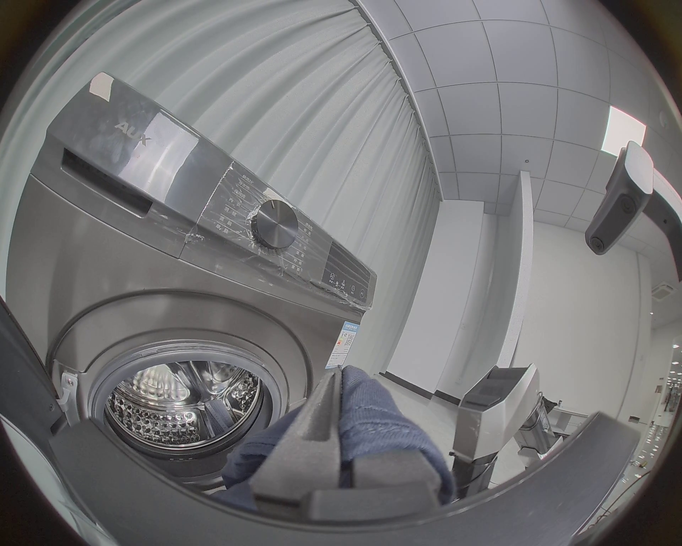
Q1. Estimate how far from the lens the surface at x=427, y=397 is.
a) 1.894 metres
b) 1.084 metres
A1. a)

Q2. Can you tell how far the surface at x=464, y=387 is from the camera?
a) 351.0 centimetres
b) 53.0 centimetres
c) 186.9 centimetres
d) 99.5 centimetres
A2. c)

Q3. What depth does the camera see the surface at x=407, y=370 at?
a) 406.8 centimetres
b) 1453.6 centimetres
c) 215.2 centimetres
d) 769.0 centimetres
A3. c)

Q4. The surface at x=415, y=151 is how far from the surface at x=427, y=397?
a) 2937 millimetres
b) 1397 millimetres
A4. a)

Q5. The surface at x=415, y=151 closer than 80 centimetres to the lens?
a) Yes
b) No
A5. b)

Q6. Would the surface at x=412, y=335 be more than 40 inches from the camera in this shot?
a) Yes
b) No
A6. a)

